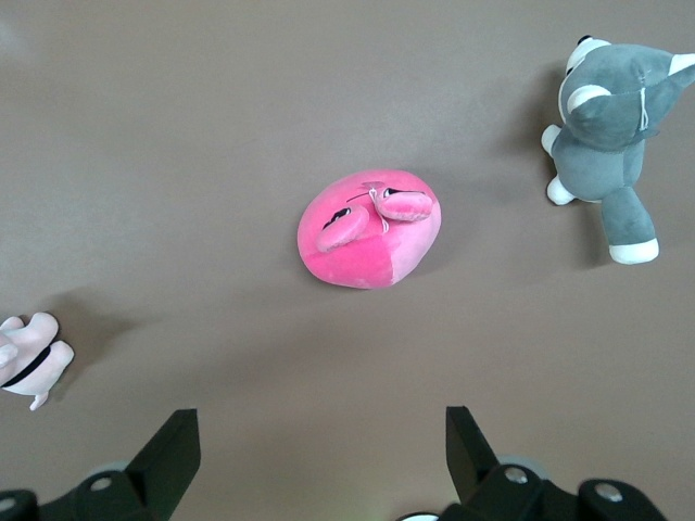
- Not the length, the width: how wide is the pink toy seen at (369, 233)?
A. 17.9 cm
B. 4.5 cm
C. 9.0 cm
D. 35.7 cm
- A.
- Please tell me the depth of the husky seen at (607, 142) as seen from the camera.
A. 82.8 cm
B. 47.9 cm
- B.
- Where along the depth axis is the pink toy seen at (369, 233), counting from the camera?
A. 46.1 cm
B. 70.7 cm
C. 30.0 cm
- A.
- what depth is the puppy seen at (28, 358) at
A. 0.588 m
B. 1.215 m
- A.
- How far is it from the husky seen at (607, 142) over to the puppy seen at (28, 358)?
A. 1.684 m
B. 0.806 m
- B.
